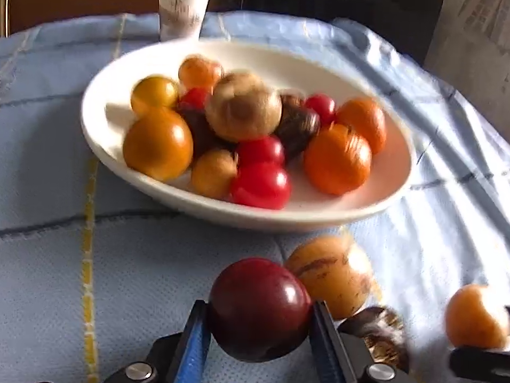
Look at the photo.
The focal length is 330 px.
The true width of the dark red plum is 0.036 meters.
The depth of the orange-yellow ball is 0.128 meters.
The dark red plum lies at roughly 0.106 meters from the camera.
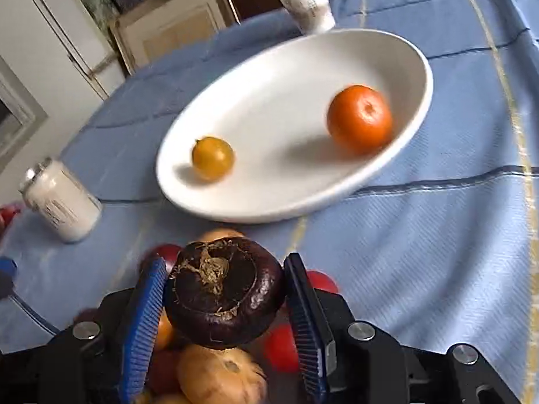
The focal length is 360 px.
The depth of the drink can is 0.356 meters.
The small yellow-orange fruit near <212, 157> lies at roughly 0.299 meters from the camera.
